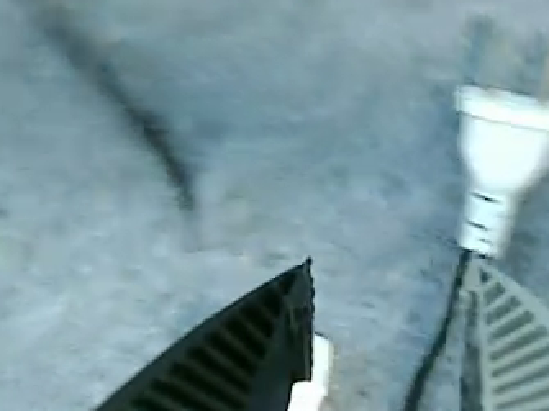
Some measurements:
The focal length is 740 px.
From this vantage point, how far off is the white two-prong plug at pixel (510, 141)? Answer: 174 millimetres
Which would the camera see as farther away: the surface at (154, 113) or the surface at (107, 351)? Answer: the surface at (107, 351)
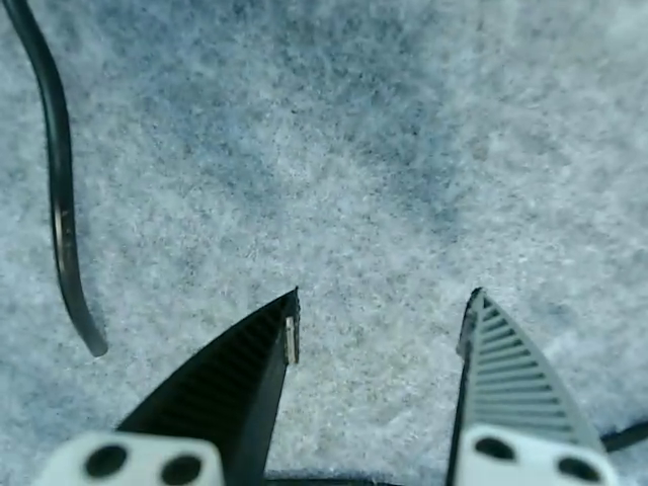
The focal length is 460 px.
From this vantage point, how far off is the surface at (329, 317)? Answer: 184 millimetres
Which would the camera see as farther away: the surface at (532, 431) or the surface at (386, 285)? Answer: the surface at (386, 285)
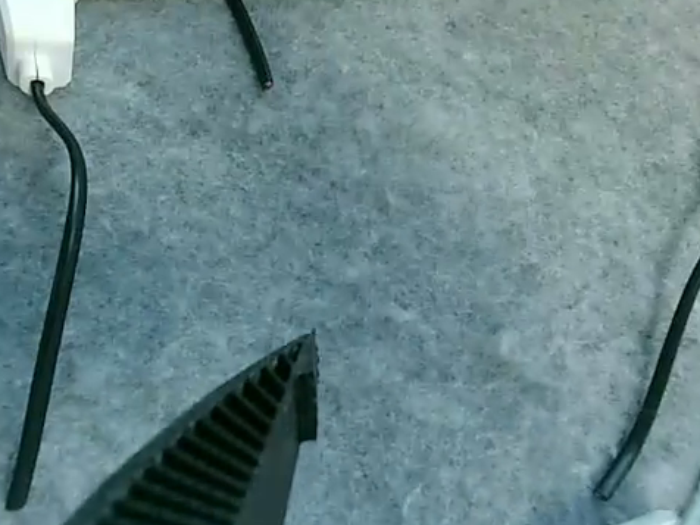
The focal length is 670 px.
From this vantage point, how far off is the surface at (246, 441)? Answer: 104 millimetres
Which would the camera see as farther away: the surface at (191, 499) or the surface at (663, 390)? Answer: the surface at (663, 390)
